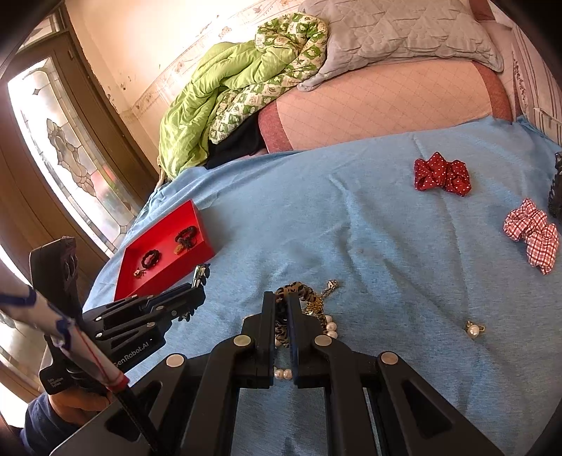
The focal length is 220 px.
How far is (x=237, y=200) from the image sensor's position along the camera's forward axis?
0.468 metres

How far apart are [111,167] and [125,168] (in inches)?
3.72

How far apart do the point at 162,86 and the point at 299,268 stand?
118.5cm

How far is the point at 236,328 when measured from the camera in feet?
0.737

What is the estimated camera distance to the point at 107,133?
83.2cm

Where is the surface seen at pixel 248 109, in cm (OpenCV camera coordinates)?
(-8.7, -40.3, 56.3)

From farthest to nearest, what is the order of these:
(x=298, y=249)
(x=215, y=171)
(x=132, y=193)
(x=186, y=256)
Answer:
(x=132, y=193), (x=215, y=171), (x=186, y=256), (x=298, y=249)

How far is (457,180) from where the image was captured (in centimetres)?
20.0

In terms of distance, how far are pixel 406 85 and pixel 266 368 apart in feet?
2.024

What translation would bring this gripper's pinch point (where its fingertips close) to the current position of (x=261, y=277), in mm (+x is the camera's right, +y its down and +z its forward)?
(-20, 9, 140)

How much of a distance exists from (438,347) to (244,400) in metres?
0.172

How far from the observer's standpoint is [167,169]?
2.535 ft

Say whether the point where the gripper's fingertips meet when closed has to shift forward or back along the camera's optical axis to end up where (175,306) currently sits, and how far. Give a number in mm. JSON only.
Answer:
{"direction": "forward", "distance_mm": 40}

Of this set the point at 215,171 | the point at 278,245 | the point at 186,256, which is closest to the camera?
the point at 278,245

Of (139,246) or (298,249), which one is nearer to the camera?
(298,249)

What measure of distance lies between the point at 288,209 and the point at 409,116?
407 millimetres

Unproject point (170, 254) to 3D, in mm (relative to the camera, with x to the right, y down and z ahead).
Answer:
(-226, 27, 416)

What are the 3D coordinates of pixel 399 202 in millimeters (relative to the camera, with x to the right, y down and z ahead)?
(166, -54, 257)

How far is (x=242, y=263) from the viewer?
306 mm

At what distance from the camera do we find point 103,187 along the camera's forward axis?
866mm

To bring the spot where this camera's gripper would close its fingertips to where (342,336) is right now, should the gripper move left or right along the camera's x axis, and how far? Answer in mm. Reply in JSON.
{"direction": "right", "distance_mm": 57}

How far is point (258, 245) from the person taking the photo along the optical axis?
321 millimetres

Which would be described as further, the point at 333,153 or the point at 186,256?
the point at 333,153

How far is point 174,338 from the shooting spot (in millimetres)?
247

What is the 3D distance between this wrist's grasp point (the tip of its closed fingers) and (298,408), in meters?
0.099

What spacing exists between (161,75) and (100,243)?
36.93 inches
